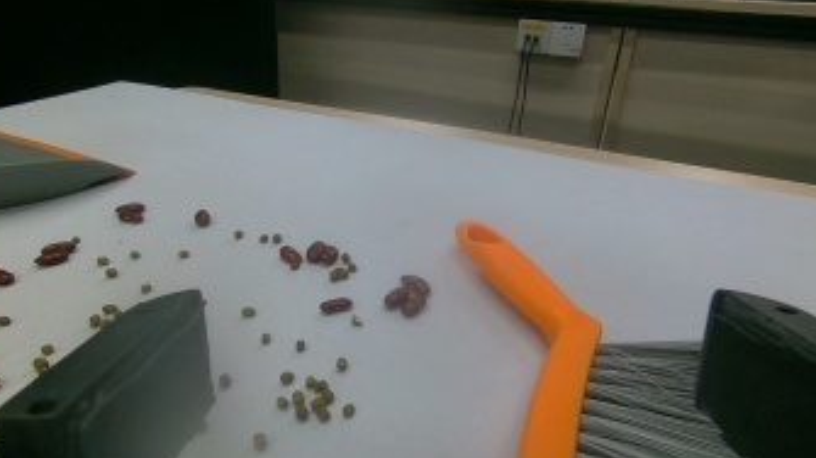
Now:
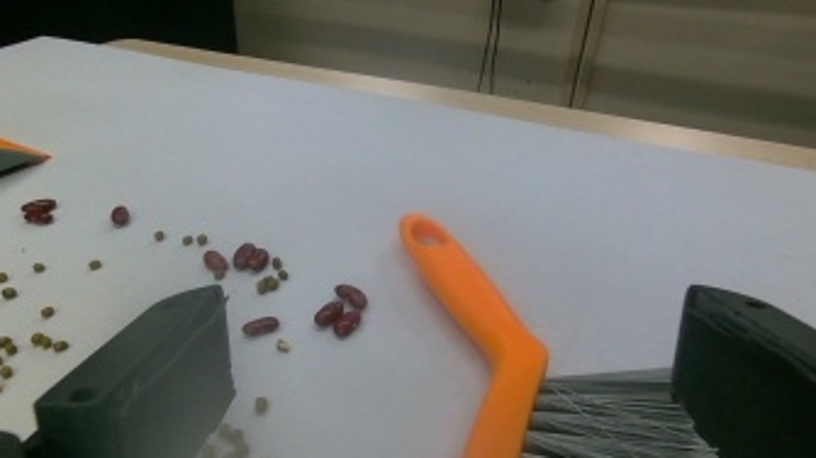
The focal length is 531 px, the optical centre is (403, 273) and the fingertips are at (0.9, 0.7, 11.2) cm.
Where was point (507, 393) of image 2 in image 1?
[568, 352]
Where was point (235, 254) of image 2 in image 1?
[308, 250]
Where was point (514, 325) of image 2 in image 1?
[568, 306]
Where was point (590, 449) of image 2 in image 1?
[650, 400]
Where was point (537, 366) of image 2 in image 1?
[591, 336]
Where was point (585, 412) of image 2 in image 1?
[641, 372]
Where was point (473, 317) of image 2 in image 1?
[530, 298]
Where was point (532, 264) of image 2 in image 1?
[578, 264]
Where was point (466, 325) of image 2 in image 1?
[523, 306]
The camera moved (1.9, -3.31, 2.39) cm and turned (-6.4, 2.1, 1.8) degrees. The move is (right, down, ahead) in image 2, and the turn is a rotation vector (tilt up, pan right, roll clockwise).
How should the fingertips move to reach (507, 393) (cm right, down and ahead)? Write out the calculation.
Match in image 1: (568, 352)
Lens distortion: small
Corrected for the turn = (568, 352) rotated by (6.4, -2.1, -1.8) degrees = (547, 287)
Parallax in y = 287 − 393 = -106 px
Pixels from centre = 287 − 273 = 14 px
Depth = (focal length × move down − pixels from centre × move ahead) ÷ parallax = (531 × (-3.31) − 14 × 2.39) ÷ (-106) = (-1757.61 − 33.46) ÷ (-106) = -1791.07 ÷ (-106) = 16.9 cm
Right of the camera = (x − centre x) × depth ÷ focal length = (507 − 403) × 16.9 ÷ 531 = 3.3 cm
Down from the camera = (y − centre y) × depth ÷ focal length = (393 − 273) × 16.9 ÷ 531 = 3.8 cm
From the fingertips = (right, down, depth) − fingertips = (3.3, 3.8, 16.9) − (0.9, 0.7, 11.2) = (2.4, 3.1, 5.7) cm
If I closed now, would that point be between the fingertips? no
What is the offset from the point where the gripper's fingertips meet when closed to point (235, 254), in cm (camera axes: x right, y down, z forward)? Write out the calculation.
Match in image 1: (308, 250)
Lens distortion: small
Corrected for the turn = (308, 250) rotated by (6.4, -2.1, -1.8) degrees = (285, 193)
Parallax in y = 193 − 254 = -61 px
Pixels from centre = 193 − 273 = -80 px
Depth = (focal length × move down − pixels from centre × move ahead) ÷ parallax = (531 × (-3.31) − (-80) × 2.39) ÷ (-61) = (-1757.61 − (-191.2)) ÷ (-61) = -1566.41 ÷ (-61) = 25.7 cm
Right of the camera = (x − centre x) × depth ÷ focal length = (235 − 403) × 25.7 ÷ 531 = -8.1 cm
Down from the camera = (y − centre y) × depth ÷ focal length = (254 − 273) × 25.7 ÷ 531 = -0.9 cm
From the fingertips = (right, down, depth) − fingertips = (-8.1, -0.9, 25.7) − (0.9, 0.7, 11.2) = (-9.0, -1.6, 14.5) cm
If I closed now, would that point be between the fingertips? no
